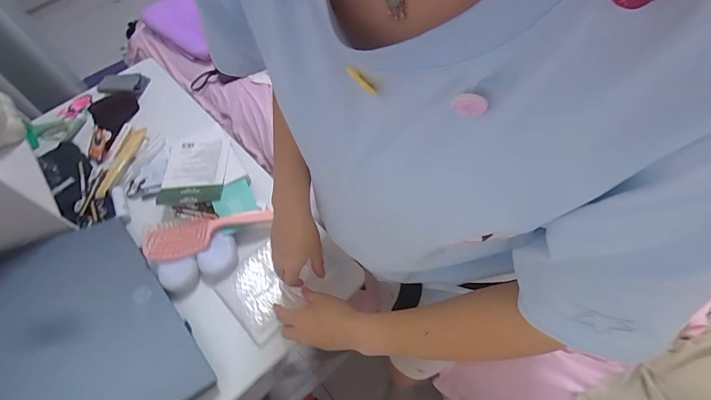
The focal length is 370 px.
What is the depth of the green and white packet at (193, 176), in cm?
69.2
